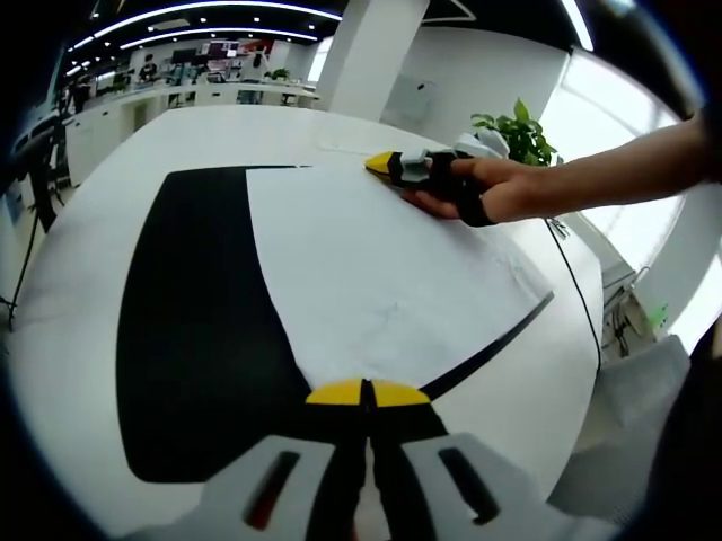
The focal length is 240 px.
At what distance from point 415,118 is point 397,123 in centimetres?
34.5

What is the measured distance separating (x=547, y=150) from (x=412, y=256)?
2.890ft

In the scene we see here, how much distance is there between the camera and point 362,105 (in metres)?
2.398

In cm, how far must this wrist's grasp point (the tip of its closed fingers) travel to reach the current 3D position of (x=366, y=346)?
2.6

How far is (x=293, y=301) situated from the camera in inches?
5.78

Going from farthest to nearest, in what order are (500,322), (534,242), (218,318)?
1. (534,242)
2. (500,322)
3. (218,318)

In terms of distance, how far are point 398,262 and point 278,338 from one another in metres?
0.121

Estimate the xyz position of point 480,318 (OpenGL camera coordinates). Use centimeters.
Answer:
(9.7, -4.0, -18.0)

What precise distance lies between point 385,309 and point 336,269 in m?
0.047

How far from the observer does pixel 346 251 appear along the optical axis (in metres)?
0.197

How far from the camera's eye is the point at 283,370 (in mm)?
115

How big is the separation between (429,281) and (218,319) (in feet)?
0.535

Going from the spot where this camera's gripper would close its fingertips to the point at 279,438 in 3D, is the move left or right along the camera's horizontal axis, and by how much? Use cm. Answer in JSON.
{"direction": "left", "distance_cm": 3.1}

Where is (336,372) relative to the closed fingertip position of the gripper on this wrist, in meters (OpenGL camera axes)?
(-0.018, 0.003, -0.006)

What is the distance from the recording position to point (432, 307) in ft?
0.578

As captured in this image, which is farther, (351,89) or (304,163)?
(351,89)

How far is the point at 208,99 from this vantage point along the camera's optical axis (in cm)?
128.8

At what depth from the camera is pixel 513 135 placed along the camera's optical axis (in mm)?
657

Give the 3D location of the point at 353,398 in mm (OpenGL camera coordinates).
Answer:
(-4, -54, -90)

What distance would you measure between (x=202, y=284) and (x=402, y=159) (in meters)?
0.255

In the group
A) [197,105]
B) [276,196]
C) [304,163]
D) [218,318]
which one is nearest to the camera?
[218,318]

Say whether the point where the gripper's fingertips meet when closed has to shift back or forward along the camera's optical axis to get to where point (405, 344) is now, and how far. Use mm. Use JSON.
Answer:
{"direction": "forward", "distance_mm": 31}

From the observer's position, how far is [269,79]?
3.230 metres

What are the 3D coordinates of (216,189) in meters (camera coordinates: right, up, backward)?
(-0.160, 0.088, -0.212)

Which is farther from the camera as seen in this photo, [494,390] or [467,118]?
[467,118]

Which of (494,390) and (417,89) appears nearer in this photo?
(494,390)

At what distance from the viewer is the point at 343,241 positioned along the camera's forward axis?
0.205 m
